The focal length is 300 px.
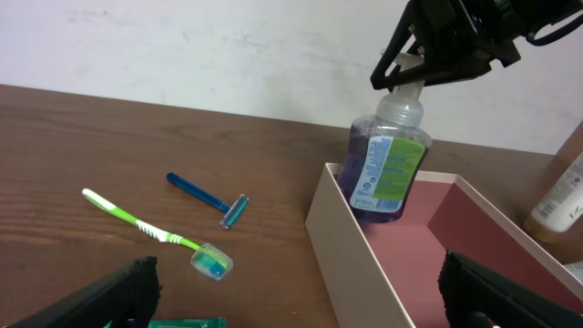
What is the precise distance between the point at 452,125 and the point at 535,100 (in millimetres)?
229

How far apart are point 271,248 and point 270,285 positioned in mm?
49

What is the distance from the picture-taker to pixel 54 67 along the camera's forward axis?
1.640 feet

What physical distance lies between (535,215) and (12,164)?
744mm

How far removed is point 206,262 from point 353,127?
19.6cm

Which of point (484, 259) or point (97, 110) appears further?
point (97, 110)

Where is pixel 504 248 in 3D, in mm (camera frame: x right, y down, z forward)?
(224, 89, 312)

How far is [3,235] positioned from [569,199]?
696mm

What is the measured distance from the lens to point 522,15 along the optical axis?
19.5 cm

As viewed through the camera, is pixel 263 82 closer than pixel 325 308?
No

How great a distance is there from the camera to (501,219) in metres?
0.317

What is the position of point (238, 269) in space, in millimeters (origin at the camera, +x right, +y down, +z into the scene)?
(-57, 106, 300)

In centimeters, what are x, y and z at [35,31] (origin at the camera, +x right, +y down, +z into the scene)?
(-41.2, -21.3, 46.6)

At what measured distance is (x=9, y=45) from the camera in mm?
470

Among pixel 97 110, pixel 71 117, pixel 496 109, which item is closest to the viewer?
pixel 71 117

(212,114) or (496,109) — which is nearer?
(212,114)

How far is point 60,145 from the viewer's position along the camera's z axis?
400 mm

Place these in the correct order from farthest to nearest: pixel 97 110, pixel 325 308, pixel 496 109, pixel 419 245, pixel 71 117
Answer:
pixel 496 109 > pixel 97 110 > pixel 71 117 > pixel 419 245 > pixel 325 308

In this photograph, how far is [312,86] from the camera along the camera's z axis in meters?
0.611

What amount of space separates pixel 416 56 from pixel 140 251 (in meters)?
0.314

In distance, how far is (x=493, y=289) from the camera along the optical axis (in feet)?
0.234

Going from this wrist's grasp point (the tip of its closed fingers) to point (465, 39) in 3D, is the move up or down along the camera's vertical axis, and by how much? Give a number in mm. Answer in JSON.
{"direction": "up", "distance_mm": 122}

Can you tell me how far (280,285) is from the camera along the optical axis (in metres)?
0.294

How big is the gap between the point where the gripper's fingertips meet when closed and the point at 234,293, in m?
0.207

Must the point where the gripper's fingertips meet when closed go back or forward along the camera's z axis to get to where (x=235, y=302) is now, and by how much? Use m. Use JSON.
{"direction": "forward", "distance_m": 0.173}

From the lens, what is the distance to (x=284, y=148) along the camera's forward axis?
53.7cm

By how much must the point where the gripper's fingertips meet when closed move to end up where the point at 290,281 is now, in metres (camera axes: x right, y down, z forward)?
(-0.003, 0.085, 0.206)
